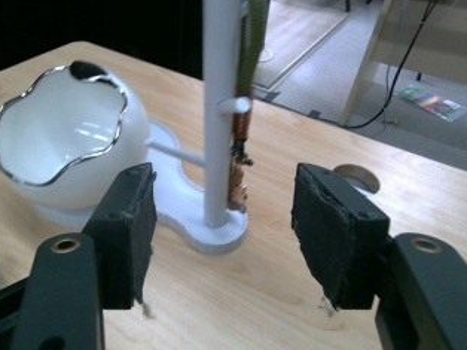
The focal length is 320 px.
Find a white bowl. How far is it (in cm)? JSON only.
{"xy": [70, 128], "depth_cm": 32.8}
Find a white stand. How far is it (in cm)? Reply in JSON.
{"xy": [194, 212], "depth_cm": 29.8}
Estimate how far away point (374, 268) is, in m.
0.072
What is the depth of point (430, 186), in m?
0.342
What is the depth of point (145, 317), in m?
0.241
